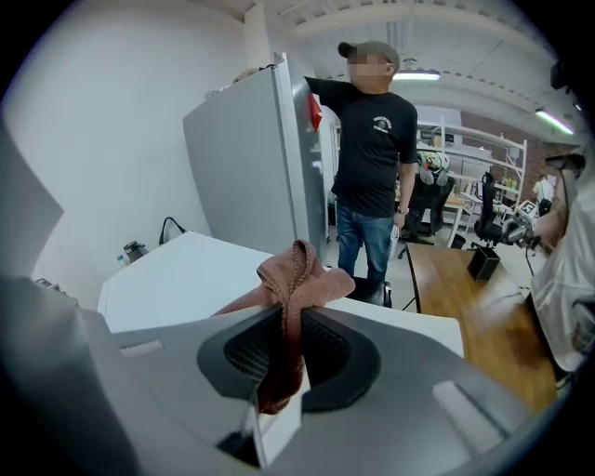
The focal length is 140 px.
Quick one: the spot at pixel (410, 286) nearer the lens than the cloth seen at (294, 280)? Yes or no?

No

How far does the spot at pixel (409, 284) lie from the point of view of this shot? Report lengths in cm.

Approx. 113.2 centimetres

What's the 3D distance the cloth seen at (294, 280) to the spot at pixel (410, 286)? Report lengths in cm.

Approx. 158.4 centimetres

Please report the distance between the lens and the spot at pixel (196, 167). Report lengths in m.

Approx. 0.550 metres

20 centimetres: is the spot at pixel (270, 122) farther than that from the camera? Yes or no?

Yes

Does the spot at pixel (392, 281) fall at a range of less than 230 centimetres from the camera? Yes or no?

Yes

